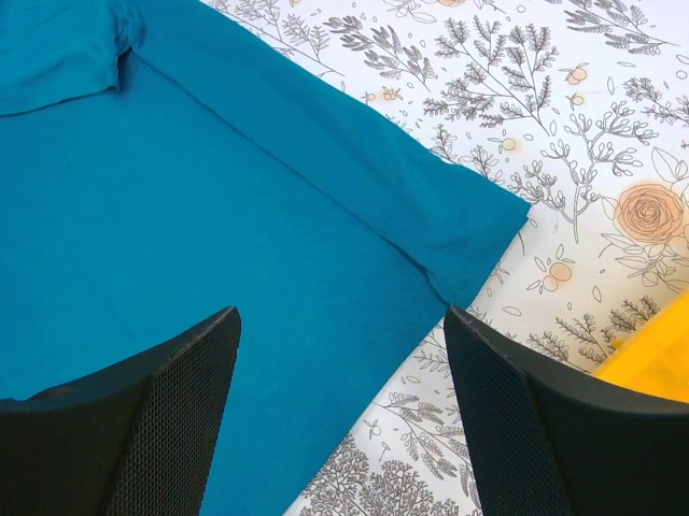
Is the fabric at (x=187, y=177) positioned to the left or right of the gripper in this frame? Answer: Left
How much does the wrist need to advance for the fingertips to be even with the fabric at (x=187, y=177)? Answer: ~7.5in
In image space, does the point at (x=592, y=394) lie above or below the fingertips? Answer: Below
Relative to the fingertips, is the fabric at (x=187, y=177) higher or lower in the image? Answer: Higher
